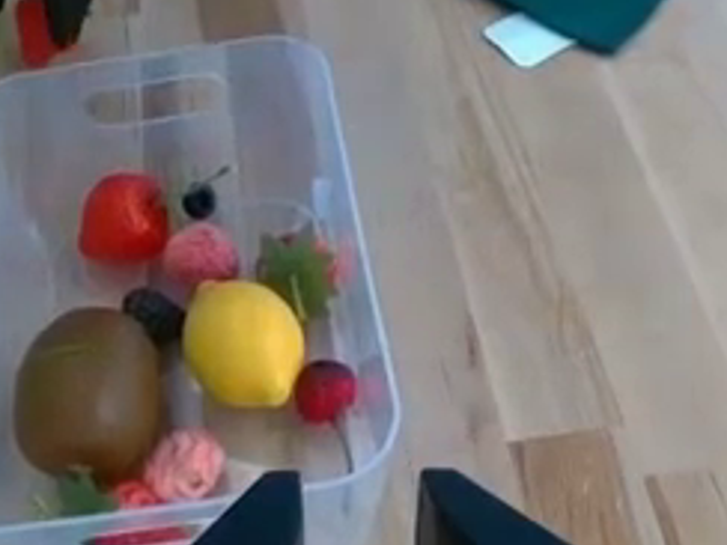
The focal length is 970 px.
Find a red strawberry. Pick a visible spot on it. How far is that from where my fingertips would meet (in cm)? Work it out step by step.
Where the fingertips would meet: at (367, 511), depth ~ 10.9 cm
Red strawberry: at (126, 212), depth ~ 40.4 cm
Ahead = object depth - fingertip depth = 40.4 - 10.9 = 29.5 cm
Right of the fingertips ~ -7.2 cm
Down from the fingertips ~ -7.5 cm
Distance = sqrt(ahead**2 + right**2 + down**2) = sqrt(29.5**2 + (-7.2)**2 + (-7.5)**2) = 31.3 cm
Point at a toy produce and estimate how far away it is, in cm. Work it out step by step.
Position in the image: (87, 400)
Opposite edges: (80, 469), (98, 309)
Apparent size = sqrt((98 - 80)**2 + (469 - 309)**2) = 161 px
True size ~ 5.7 cm
Depth = focal length * true size / apparent size = 970 * 5.7 / 161 = 34.3 cm
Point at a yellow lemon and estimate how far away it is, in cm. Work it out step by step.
Position in the image: (239, 329)
Opposite edges: (242, 281), (242, 406)
Apparent size = 406 - 281 = 125 px
True size ~ 4.6 cm
Depth = focal length * true size / apparent size = 970 * 4.6 / 125 = 35.7 cm
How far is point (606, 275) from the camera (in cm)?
40.5
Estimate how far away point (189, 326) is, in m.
0.356
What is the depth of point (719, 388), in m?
0.369
